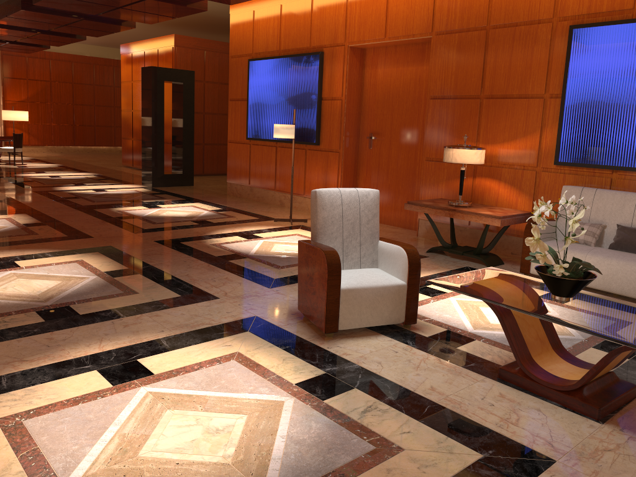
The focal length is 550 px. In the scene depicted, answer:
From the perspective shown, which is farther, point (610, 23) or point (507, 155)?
point (507, 155)

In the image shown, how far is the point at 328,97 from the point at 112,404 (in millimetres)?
6623

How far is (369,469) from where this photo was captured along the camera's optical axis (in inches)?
91.5

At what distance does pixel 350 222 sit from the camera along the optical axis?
4129 millimetres

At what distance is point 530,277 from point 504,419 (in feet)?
3.89

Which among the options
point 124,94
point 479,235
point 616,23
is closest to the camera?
point 616,23

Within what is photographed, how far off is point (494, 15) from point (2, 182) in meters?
9.94

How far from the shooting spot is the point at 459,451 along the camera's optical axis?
248 cm

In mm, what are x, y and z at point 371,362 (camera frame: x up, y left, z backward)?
(-899, -331, -3392)

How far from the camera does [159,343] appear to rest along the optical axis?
352 cm

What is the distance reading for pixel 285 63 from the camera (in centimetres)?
924

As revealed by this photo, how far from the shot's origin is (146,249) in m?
6.07

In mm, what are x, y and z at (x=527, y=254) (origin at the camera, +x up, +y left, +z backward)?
(-387, -2109, -5537)

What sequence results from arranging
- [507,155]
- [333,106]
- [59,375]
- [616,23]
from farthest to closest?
[333,106] → [507,155] → [616,23] → [59,375]

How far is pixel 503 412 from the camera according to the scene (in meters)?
2.86

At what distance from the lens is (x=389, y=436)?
2580 millimetres

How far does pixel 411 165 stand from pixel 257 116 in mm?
3332

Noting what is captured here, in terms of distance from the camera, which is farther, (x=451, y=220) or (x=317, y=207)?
(x=451, y=220)

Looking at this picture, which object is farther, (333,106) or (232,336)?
(333,106)

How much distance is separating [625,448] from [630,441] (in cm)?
8

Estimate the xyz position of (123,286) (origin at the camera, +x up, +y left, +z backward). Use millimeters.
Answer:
(-595, 1660, -4708)

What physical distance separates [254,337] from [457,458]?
166 cm

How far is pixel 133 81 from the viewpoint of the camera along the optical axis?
15.4 meters
